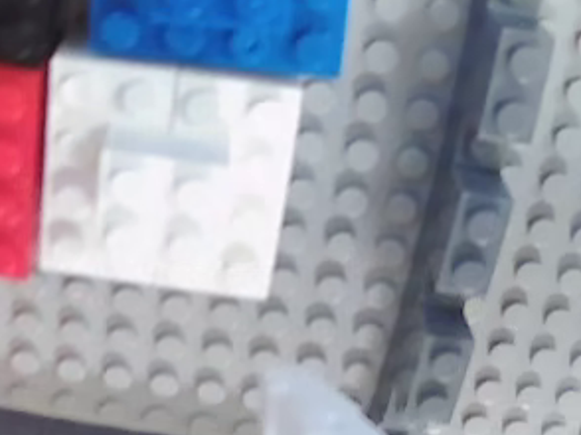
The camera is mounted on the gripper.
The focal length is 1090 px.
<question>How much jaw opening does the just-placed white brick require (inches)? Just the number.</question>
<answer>1.3</answer>
